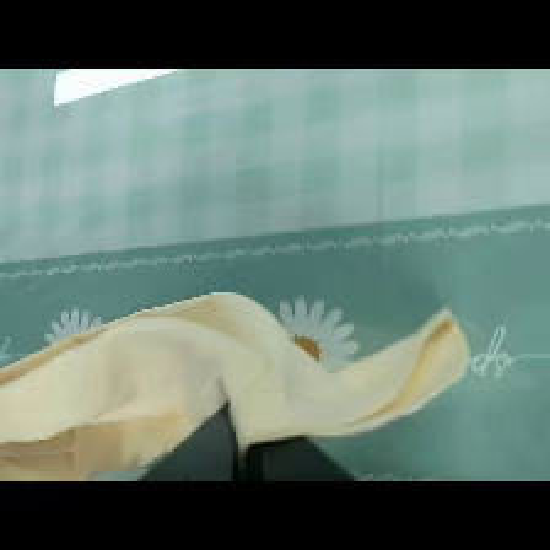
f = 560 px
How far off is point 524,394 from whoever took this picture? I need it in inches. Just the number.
18.2
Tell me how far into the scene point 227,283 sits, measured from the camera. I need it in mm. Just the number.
620
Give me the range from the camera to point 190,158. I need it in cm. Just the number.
66.5
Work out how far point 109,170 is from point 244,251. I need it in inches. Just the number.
9.2
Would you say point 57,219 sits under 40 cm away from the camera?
Nope
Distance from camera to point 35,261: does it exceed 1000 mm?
Nope
